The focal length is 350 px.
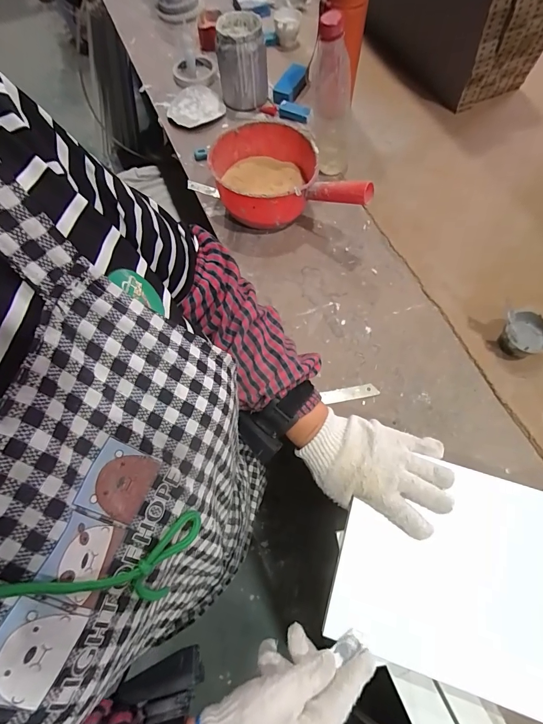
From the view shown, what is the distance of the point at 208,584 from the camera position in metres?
0.39

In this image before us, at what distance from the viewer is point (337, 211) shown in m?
0.60

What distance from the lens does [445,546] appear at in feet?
1.24

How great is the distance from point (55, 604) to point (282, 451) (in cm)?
107.4

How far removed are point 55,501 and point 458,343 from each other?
0.51m

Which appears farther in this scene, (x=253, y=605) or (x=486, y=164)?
(x=253, y=605)

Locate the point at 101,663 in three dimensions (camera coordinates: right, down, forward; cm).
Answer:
(-8.6, 15.3, 17.8)

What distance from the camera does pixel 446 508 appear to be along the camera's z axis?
36.2cm

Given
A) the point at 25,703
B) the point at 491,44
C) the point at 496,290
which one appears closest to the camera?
the point at 25,703

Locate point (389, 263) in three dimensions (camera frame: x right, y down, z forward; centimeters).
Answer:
(19.1, -15.8, 56.3)

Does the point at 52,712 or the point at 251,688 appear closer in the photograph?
the point at 52,712

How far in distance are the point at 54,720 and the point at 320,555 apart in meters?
1.10

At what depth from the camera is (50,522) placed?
16.1 cm

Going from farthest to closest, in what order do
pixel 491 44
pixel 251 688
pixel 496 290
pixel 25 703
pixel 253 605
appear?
pixel 253 605 → pixel 491 44 → pixel 496 290 → pixel 251 688 → pixel 25 703

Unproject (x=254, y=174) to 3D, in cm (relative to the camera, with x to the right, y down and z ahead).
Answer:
(-3.0, -33.0, 61.7)

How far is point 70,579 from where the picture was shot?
0.16 m

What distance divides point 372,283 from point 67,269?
18.18 inches

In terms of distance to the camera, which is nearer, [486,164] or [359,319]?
[359,319]

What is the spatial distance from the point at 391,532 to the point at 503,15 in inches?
31.94

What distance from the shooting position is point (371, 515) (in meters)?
0.39

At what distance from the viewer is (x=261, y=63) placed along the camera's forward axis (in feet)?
2.25

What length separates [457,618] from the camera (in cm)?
35.1

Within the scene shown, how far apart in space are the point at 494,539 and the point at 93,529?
39.7cm
